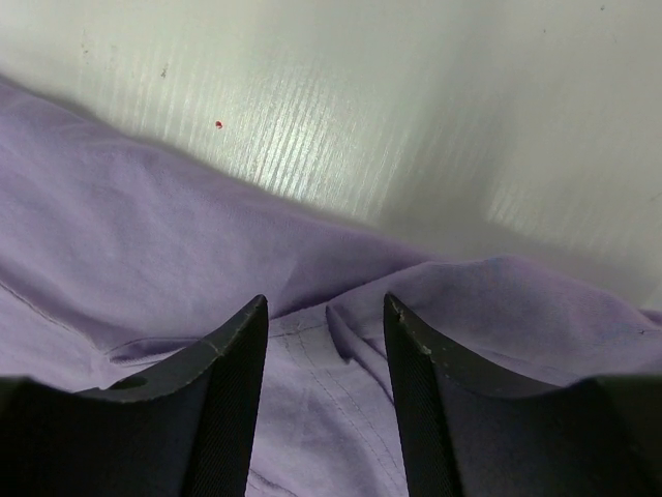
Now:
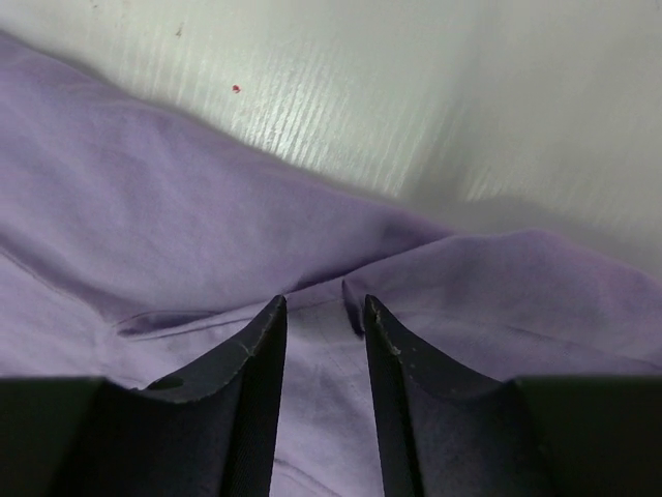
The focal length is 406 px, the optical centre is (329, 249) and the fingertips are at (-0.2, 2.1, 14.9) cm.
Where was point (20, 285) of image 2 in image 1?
[19, 314]
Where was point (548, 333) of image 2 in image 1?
[523, 357]
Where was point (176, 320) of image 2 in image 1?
[166, 346]
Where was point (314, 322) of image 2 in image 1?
[300, 347]
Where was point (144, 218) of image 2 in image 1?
[133, 250]
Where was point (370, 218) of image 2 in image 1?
[349, 244]
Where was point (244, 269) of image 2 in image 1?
[230, 296]
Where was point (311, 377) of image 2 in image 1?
[300, 401]
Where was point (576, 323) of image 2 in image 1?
[549, 347]
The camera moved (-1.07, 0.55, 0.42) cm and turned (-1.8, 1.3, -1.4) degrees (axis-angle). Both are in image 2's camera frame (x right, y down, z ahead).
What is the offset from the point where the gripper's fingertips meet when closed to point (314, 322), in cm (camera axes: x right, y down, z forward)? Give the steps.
In image 1: (300, 347)
Lens distortion: small
Corrected for the turn = (300, 347) rotated by (1.8, -1.3, 1.4) degrees = (289, 333)
Disparity in x = 289 - 314 = -25 px
Pixels from centre = 289 - 329 = -40 px
Depth = (focal length × move right - pixels from centre × move ahead) / disparity = (406 × (-1.07) - (-40) × 0.42) / (-25) = (-434.42 - (-16.8)) / (-25) = -417.62 / (-25) = 16.7 cm
Right of the camera = (x - centre x) × depth / focal length = (314 - 329) × 16.7 / 406 = -0.6 cm
Down from the camera = (y - centre y) × depth / focal length = (322 - 249) × 16.7 / 406 = 3.0 cm
Offset = (right, down, depth) - fingertips = (-0.6, 3.0, 16.7) - (-0.2, 2.1, 14.9) = (-0.4, 0.9, 1.8) cm
Between the fingers? no
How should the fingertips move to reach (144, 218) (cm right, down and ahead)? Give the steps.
In image 1: (133, 250)
Lens distortion: small
Corrected for the turn = (133, 250) rotated by (1.8, -1.3, 1.4) degrees = (122, 232)
Disparity in x = 122 - 144 = -22 px
Pixels from centre = 122 - 329 = -207 px
Depth = (focal length × move right - pixels from centre × move ahead) / disparity = (406 × (-1.07) - (-207) × 0.42) / (-22) = (-434.42 - (-86.94)) / (-22) = -347.48 / (-22) = 15.8 cm
Right of the camera = (x - centre x) × depth / focal length = (144 - 329) × 15.8 / 406 = -7.2 cm
Down from the camera = (y - centre y) × depth / focal length = (218 - 249) × 15.8 / 406 = -1.2 cm
Offset = (right, down, depth) - fingertips = (-7.2, -1.2, 15.8) - (-0.2, 2.1, 14.9) = (-7.0, -3.3, 0.9) cm
Between the fingers? no
